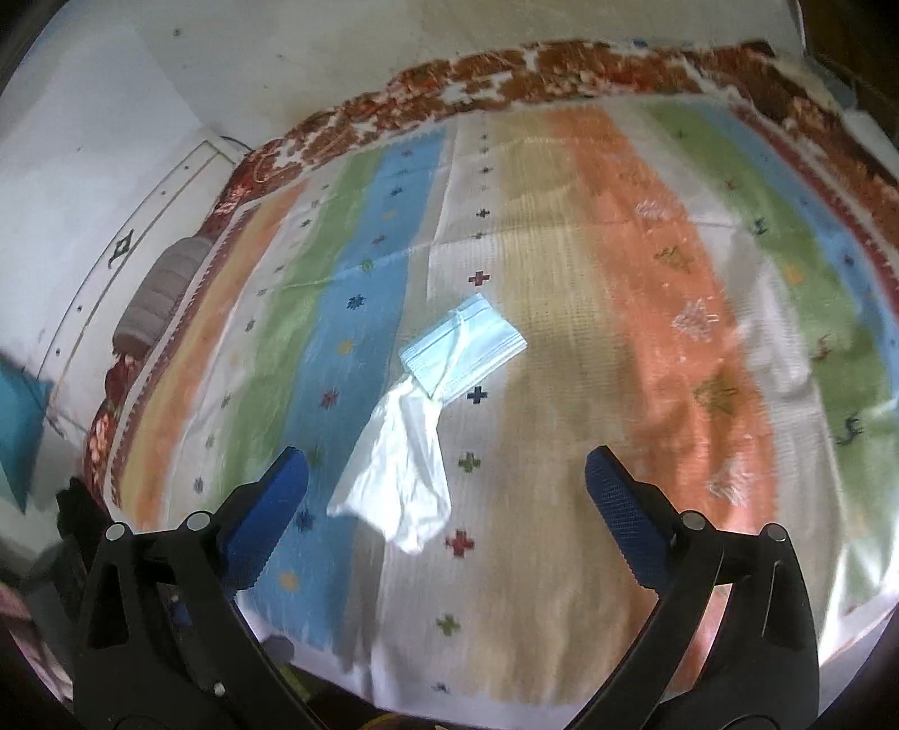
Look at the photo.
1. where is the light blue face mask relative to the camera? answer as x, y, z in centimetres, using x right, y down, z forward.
[1.7, -0.3, 28.2]
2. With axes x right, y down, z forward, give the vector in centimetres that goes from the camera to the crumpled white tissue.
[-3.0, 7.6, 22.7]
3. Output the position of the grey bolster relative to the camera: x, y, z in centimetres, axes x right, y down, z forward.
[-73.0, -16.2, 66.3]
